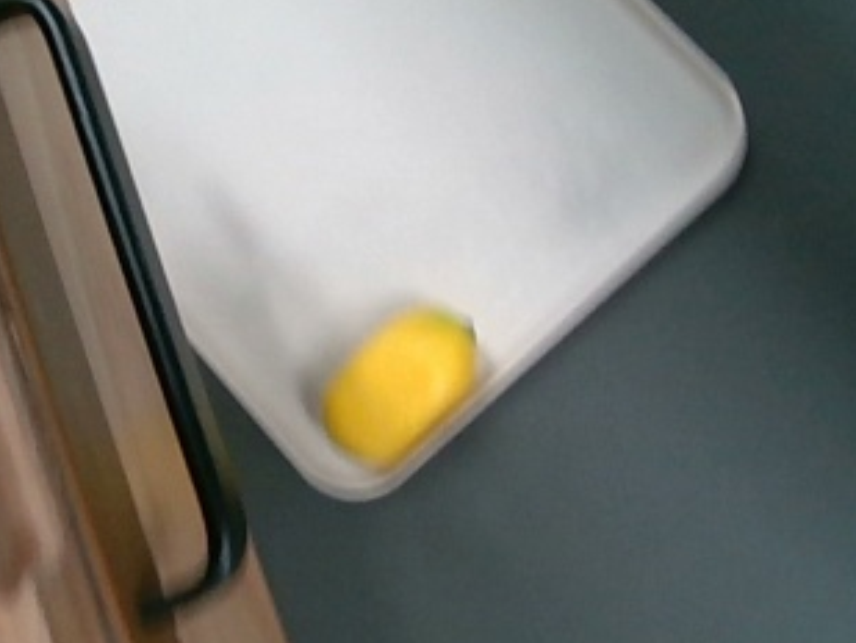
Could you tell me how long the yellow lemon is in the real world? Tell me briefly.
I'd put the yellow lemon at 7.9 centimetres.

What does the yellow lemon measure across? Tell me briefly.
4.8 centimetres wide.

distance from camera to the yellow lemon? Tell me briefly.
It's roughly 47.4 centimetres from the lens.

